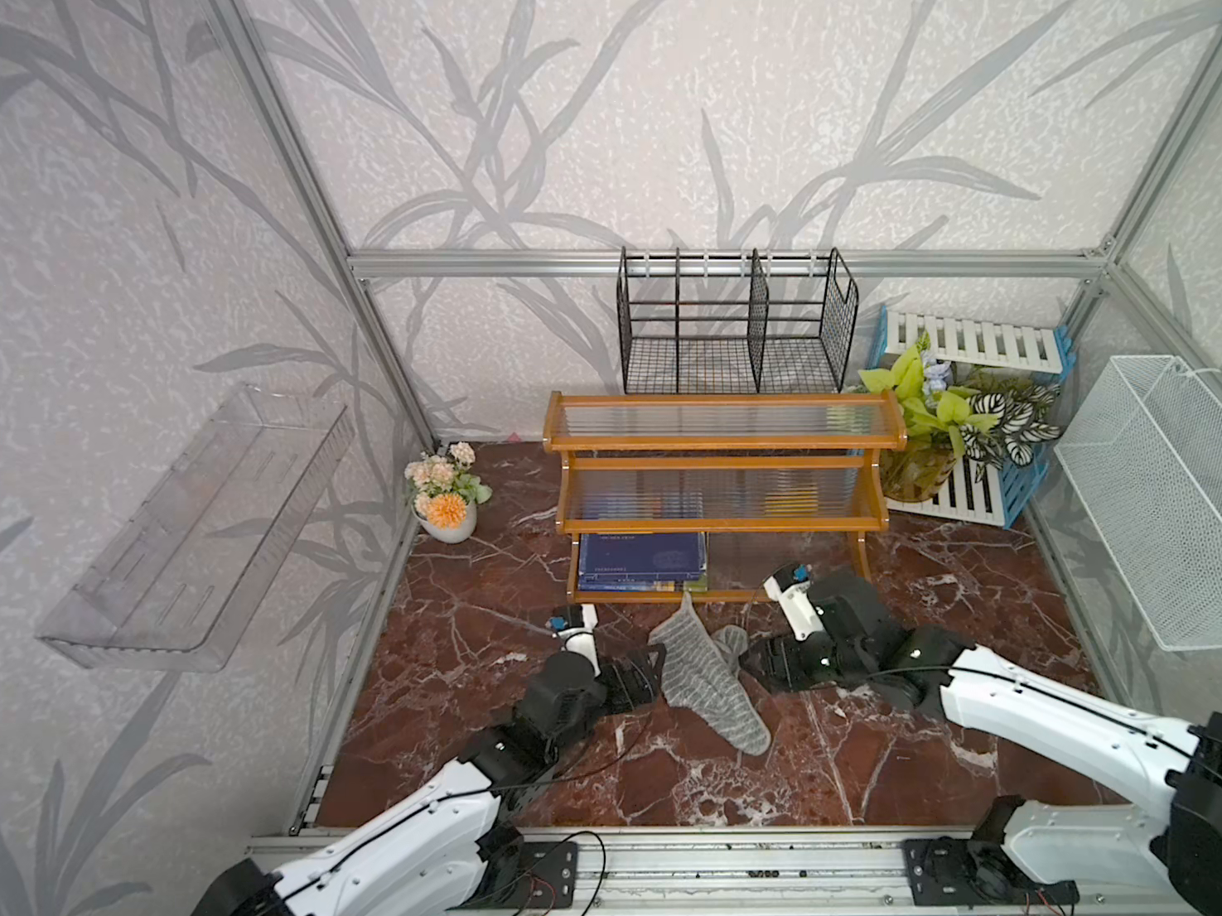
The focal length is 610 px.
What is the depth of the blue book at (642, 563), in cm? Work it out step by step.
Actual size ≈ 21.6 cm
Edge pixels: (577, 563), (708, 563)
Size in pixels = 708 - 577 = 131 px
Distance from the camera = focal length × actual size / size in pixels = 610 × 21.6 / 131 = 100.6 cm
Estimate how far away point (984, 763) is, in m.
0.838
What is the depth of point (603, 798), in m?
0.812
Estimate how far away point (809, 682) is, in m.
0.720
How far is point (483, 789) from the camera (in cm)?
57.4
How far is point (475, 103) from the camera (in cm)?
80.8
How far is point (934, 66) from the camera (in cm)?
78.2
